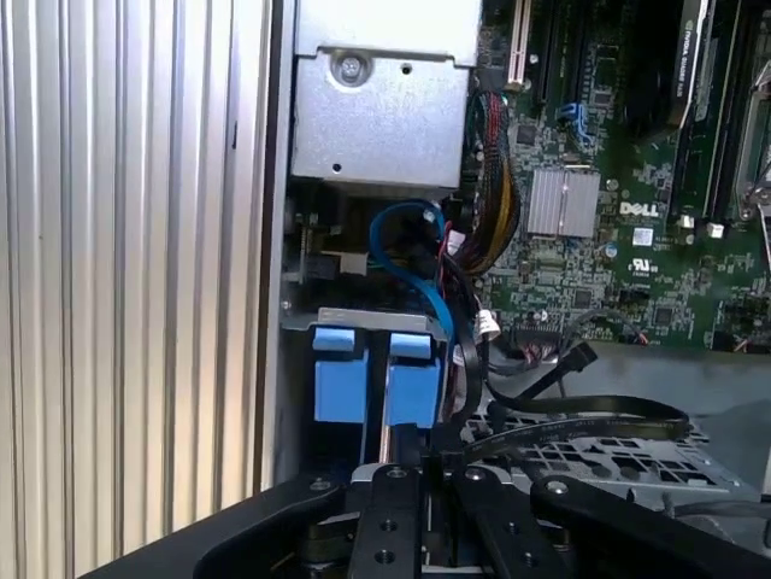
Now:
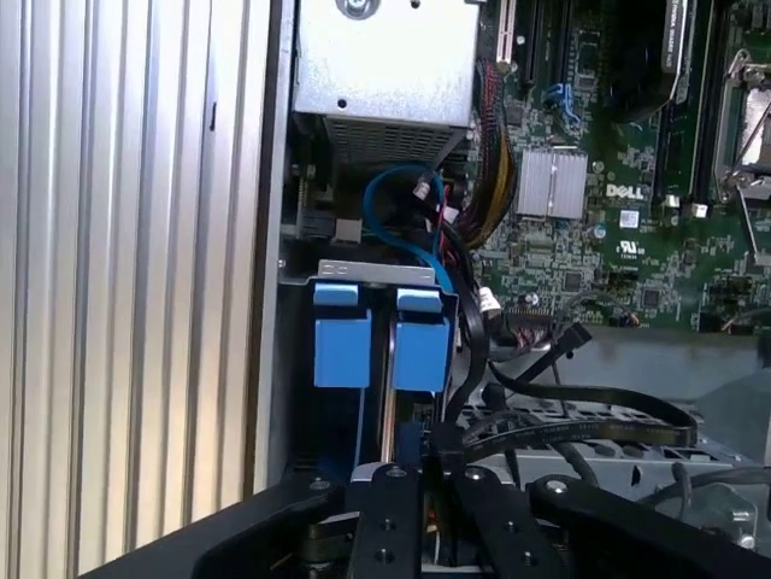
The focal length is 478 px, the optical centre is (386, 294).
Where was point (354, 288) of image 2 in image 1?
[351, 334]
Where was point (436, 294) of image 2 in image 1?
[427, 340]
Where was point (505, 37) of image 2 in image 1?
[517, 57]
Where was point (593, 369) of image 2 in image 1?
[601, 383]
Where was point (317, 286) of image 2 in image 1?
[317, 331]
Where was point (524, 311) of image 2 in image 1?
[533, 328]
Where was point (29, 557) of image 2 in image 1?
[82, 534]
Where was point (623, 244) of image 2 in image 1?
[636, 262]
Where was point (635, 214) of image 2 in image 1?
[649, 231]
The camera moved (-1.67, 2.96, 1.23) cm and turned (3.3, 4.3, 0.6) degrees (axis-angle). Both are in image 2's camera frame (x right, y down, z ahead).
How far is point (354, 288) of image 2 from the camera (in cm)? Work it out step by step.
Match in image 1: (351, 334)
Lens distortion: small
Without the rotation = (351, 334) rotated by (-3.3, -4.3, -0.6) degrees = (315, 363)
Parallax in y = 363 − 288 = 75 px
Pixels from centre = 363 − 294 = 69 px
Depth = (focal length × move down − pixels from centre × move ahead) ÷ parallax = (478 × 2.96 − 69 × 1.23) ÷ 75 = (1414.88 − 84.87) ÷ 75 = 1330.01 ÷ 75 = 17.7 cm
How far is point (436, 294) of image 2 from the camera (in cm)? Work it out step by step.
Match in image 1: (427, 340)
Lens distortion: small
Without the rotation = (427, 340) rotated by (-3.3, -4.3, -0.6) degrees = (392, 368)
Parallax in y = 368 − 294 = 74 px
Pixels from centre = 368 − 294 = 74 px
Depth = (focal length × move down − pixels from centre × move ahead) ÷ parallax = (478 × 2.96 − 74 × 1.23) ÷ 74 = (1414.88 − 91.02) ÷ 74 = 1323.86 ÷ 74 = 17.9 cm
